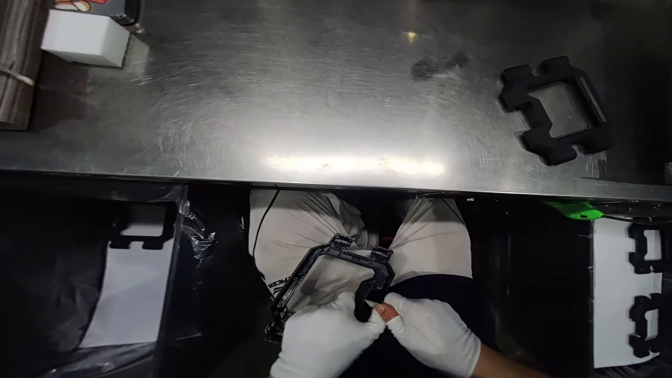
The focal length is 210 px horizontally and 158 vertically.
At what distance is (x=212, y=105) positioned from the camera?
1.049 ft

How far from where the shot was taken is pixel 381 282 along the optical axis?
31.0 cm

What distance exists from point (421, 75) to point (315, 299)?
0.494m

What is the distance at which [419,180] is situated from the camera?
26.2 cm

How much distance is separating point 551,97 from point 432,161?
238mm

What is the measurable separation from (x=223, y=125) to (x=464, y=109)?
1.005ft

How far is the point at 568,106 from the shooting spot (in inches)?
9.62

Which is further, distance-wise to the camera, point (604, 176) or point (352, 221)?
point (352, 221)

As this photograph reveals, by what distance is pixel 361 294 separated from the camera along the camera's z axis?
0.307 m

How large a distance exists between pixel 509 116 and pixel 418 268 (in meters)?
0.377

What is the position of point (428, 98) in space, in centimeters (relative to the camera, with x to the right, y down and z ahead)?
(12.3, -16.2, 27.5)

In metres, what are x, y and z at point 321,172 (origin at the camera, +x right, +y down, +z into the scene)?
(-0.016, -0.026, 0.284)

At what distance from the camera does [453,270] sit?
36.9 cm

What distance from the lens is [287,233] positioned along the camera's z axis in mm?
410

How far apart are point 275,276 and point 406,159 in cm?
35.7

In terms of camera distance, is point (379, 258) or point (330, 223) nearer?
point (379, 258)

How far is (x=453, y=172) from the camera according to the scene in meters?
0.254

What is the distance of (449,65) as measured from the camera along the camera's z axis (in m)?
0.279

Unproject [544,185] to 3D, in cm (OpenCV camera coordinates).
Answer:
(28.3, -1.0, 22.9)

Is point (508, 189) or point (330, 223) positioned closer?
point (508, 189)

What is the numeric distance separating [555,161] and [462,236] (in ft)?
0.902
